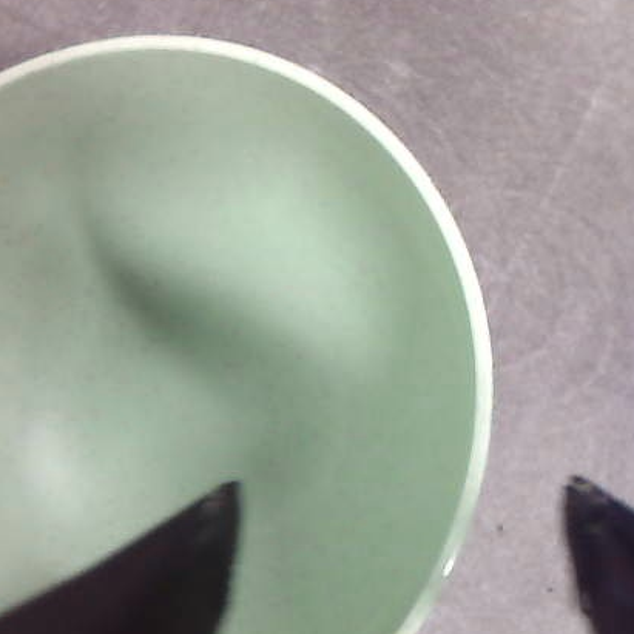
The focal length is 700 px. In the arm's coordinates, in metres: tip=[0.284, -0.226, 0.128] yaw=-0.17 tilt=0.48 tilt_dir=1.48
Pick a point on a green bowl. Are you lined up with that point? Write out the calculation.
Green bowl: at (193, 313)
Spot straight below the gripper: (410, 489)
Gap right in the image ≈ -0.070 m
Gap up in the image ≈ 0.053 m
Image right, in the arm's axes = (cos(yaw), sin(yaw)) = (cos(-0.17), sin(-0.17)) = (0.986, -0.169)
Image up, in the arm's axes = (-sin(yaw), cos(yaw)) = (0.169, 0.986)
Move = gap right × image right + gap up × image up = -0.070 × (0.986, -0.169) + 0.053 × (0.169, 0.986) = (-0.060, 0.064) m
Goal = tip + move = (0.284, -0.226) + (-0.060, 0.064) = (0.224, -0.162) m
Distance to move = √((-0.060)² + 0.064²) = 0.088 m
Lined up (within 0.02 m)? 0.088 ≥ 0.02, so no
